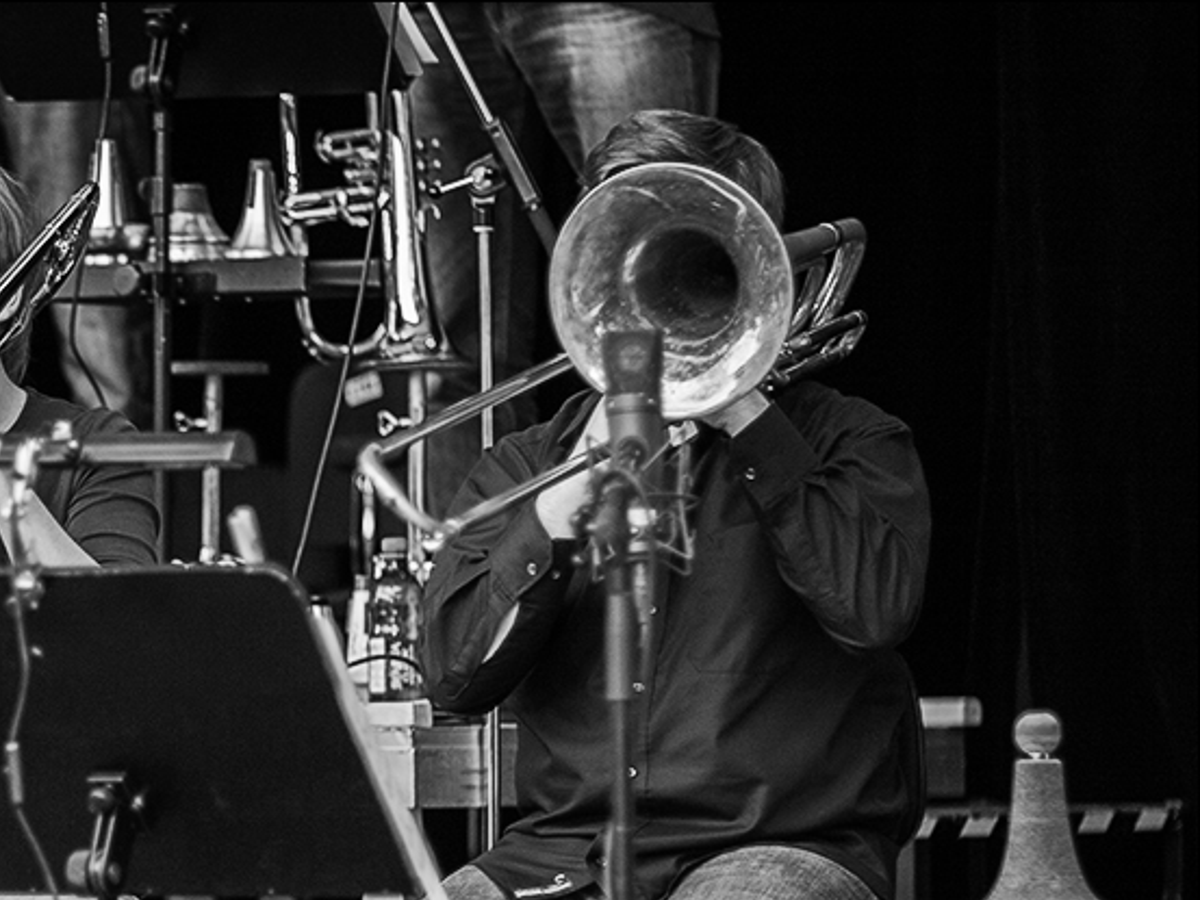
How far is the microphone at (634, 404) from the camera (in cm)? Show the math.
Edge pixels: (630, 329), (636, 466)
True size across the view ~ 12.9 cm
Size in pixels = sqrt((636 - 630)**2 + (466 - 329)**2) = 137 px
Focal length ~ 6940 px
Depth = focal length * true size / size in pixels = 6940 * 12.9 / 137 = 653.5 cm
